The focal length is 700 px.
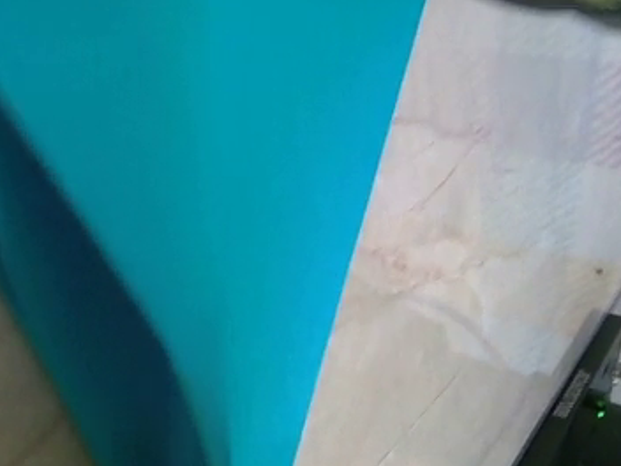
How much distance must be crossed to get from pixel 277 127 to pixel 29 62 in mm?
42

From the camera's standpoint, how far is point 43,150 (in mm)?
64

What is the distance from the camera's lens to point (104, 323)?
0.249 ft

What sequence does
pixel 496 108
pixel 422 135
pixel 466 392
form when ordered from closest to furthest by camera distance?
pixel 422 135 < pixel 496 108 < pixel 466 392

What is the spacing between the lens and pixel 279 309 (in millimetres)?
109

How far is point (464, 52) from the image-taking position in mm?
154

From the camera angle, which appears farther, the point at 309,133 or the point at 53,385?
the point at 309,133

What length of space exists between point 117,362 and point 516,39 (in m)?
0.140

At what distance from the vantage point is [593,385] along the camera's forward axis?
0.384 metres

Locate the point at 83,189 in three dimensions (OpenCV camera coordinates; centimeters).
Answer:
(-2.3, -0.5, 7.0)

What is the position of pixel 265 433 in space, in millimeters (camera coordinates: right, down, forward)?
(-7, 33, 113)

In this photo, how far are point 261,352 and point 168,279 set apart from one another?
0.028 meters

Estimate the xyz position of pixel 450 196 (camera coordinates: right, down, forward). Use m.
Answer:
(0.032, -0.008, 0.167)

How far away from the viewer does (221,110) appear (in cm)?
8.7

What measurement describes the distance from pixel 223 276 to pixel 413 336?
84 millimetres

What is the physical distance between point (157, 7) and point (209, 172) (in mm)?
21

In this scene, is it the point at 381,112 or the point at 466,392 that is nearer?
the point at 381,112

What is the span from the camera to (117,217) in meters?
0.075

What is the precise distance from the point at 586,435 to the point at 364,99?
0.939ft

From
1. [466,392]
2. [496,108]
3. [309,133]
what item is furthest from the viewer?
[466,392]

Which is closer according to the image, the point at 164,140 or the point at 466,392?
the point at 164,140

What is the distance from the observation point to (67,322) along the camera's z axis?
7.1 centimetres

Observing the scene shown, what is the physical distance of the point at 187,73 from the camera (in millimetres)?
80
